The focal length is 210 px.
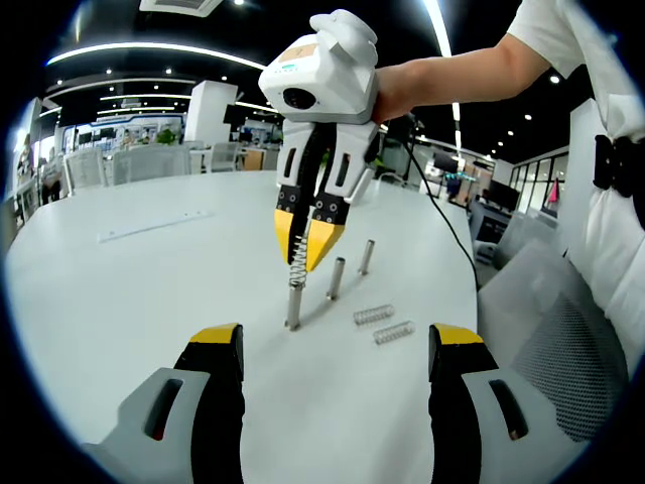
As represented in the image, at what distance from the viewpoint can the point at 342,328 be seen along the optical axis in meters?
0.226

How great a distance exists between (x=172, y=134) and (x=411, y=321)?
3643 millimetres

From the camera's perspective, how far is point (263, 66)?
344.9 cm

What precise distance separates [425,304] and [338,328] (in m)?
0.151

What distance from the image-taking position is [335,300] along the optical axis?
0.269m

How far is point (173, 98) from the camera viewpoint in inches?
153.38

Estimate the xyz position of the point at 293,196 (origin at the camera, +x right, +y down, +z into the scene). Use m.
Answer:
(-0.031, -0.033, 0.172)

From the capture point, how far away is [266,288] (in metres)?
0.263

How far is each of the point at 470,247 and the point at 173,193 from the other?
998mm

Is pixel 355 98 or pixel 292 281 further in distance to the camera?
pixel 292 281

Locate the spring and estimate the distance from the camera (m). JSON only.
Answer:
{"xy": [297, 271], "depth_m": 0.182}

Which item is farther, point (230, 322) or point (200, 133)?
point (200, 133)

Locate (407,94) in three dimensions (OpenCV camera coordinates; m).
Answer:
(0.072, -0.133, 0.159)

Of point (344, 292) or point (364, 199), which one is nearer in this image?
point (344, 292)

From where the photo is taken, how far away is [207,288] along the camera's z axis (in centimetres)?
23.3

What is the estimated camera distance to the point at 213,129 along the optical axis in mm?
4598

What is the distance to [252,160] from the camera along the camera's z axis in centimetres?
444.3

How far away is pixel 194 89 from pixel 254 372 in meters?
6.727
